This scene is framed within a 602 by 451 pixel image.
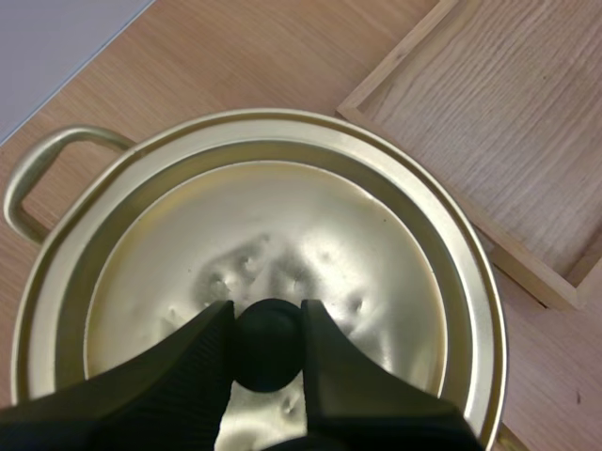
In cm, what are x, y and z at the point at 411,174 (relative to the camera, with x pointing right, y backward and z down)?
(3.9, -13.6, -1.7)

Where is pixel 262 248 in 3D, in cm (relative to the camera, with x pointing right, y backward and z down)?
(-1.7, -14.3, 1.1)

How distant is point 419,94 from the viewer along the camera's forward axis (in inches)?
8.40

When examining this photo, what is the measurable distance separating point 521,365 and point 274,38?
239mm

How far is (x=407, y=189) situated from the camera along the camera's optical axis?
13.5cm

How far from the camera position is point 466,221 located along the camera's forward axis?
0.13 m

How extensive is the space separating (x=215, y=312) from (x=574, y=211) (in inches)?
7.87

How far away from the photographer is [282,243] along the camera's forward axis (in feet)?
0.47

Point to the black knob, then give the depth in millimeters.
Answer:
(270, 352), 118 millimeters

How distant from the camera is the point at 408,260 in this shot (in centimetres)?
14.0

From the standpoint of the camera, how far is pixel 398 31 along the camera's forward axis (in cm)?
22.9

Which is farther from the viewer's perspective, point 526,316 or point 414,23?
point 414,23

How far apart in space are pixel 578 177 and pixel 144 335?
0.23 metres

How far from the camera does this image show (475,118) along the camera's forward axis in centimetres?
21.0

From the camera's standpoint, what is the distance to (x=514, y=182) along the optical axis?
20.4cm

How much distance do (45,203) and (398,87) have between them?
0.722ft

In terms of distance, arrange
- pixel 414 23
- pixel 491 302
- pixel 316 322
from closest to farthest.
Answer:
pixel 316 322 → pixel 491 302 → pixel 414 23

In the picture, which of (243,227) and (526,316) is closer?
(243,227)

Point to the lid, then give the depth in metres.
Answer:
[283,216], 0.143 metres

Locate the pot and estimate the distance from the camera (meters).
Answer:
(480, 311), 0.131 meters
